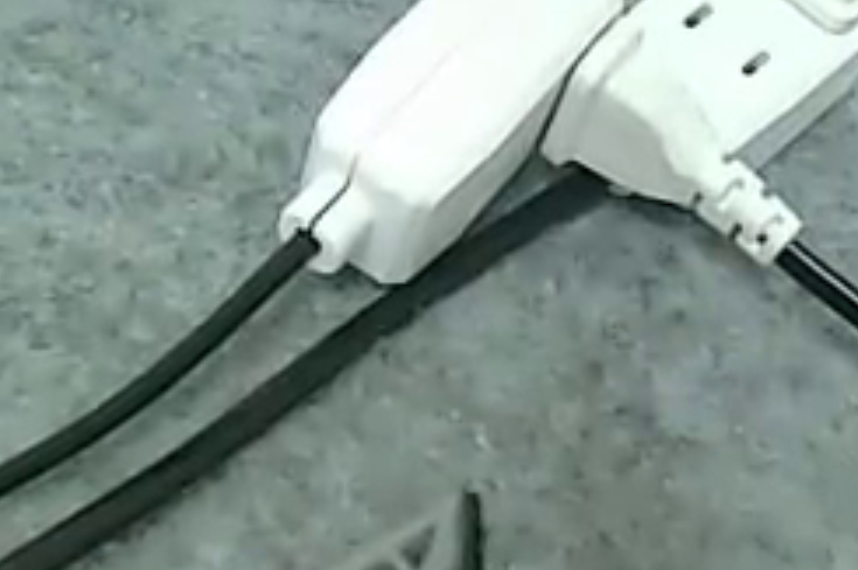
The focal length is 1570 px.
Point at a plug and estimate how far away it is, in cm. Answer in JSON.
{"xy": [436, 113], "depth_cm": 20.3}
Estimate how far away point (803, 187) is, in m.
0.262
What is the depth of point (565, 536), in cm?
20.6
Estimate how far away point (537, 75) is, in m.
0.211
